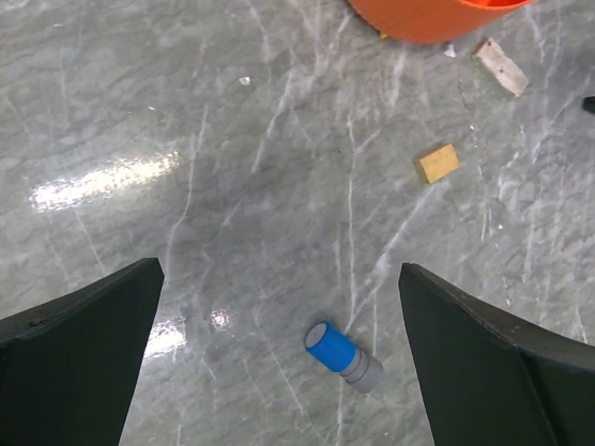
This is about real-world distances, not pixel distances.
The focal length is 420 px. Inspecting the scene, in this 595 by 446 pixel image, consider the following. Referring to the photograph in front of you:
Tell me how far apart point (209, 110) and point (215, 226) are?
0.083m

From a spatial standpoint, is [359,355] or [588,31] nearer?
[359,355]

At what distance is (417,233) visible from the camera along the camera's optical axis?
35.3cm

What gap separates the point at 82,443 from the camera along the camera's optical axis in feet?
0.320

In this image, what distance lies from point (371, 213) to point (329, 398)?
15.5 cm

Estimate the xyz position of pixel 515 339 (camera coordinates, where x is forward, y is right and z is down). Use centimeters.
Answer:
(7.9, 4.2, 2.2)

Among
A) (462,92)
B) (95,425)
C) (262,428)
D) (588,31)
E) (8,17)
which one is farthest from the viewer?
(588,31)

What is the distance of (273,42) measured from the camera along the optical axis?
30.6 cm

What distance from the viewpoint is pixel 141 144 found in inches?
11.28

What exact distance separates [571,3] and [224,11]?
12.58 inches

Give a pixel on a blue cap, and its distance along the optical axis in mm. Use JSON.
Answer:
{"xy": [332, 349], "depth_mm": 310}

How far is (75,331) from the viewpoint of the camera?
0.093 m

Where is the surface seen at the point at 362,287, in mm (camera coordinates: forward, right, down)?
(343, 53, 52)

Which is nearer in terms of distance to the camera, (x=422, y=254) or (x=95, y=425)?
(x=95, y=425)

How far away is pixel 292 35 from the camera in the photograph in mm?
310

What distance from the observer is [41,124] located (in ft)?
0.880

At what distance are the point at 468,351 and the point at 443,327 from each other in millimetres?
15

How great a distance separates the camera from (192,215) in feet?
0.984
